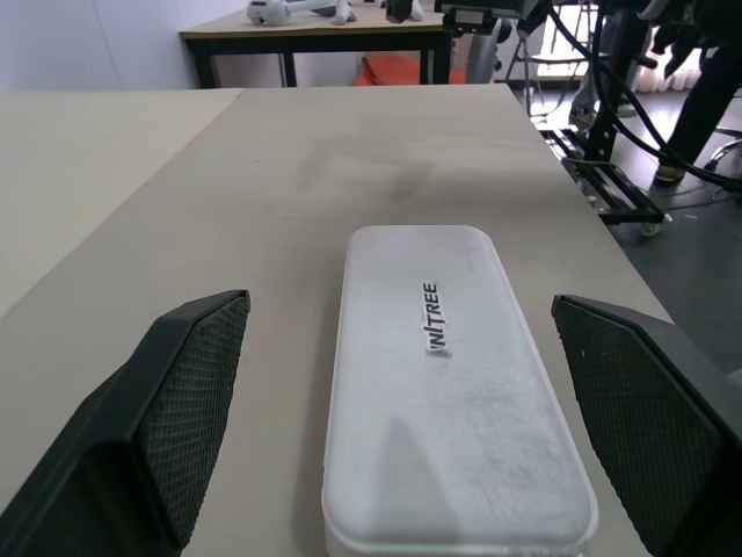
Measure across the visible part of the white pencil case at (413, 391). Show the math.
True span ≈ 8.1 cm
Opposite edges: (332, 391), (553, 391)
Span in the image = 553 - 332 = 221 px
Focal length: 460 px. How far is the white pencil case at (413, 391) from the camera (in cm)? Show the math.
Distance = focal length × true span / span in the image = 460 × 8.1 / 221 = 16.9 cm
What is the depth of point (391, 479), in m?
0.139
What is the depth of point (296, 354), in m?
0.212
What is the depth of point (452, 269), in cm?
23.5
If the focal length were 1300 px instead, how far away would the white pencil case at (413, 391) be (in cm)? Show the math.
Distance = focal length × true span / span in the image = 1300 × 8.1 / 221 = 47.6 cm
